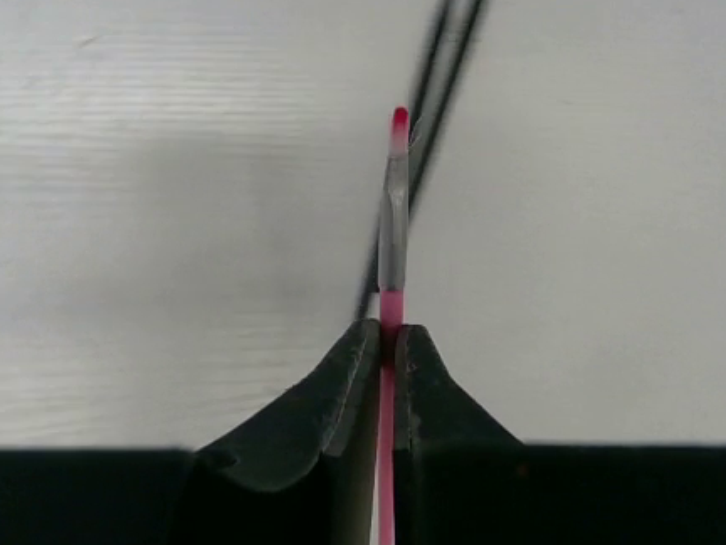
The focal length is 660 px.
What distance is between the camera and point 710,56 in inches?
10.71

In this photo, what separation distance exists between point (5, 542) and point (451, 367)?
0.245m

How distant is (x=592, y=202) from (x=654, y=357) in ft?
0.267

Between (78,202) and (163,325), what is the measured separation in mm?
51

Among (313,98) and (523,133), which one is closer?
(313,98)

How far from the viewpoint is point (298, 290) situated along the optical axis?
0.249 m

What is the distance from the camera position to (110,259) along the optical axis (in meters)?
0.232

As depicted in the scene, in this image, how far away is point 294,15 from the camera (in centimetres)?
23.1

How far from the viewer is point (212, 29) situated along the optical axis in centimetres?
22.6

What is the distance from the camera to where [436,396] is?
9.8 cm

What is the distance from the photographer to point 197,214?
0.236 m

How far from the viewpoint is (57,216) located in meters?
0.226

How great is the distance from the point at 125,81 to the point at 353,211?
8.9 centimetres

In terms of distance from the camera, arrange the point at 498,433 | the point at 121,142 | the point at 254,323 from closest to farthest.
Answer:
the point at 498,433, the point at 121,142, the point at 254,323

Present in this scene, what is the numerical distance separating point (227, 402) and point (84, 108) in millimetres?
114

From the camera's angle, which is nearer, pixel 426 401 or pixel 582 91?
pixel 426 401

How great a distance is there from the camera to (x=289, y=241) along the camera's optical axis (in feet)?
0.804

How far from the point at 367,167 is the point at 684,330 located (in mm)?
169

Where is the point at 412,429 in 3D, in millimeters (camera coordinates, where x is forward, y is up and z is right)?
(85, -20, 7)

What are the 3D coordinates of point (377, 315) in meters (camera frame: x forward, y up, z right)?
(0.258, -0.017, 0.006)

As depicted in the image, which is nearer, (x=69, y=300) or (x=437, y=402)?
(x=437, y=402)

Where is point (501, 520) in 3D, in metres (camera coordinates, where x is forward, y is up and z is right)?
(0.031, -0.012, 0.007)

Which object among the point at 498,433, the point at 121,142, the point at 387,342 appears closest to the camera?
the point at 498,433
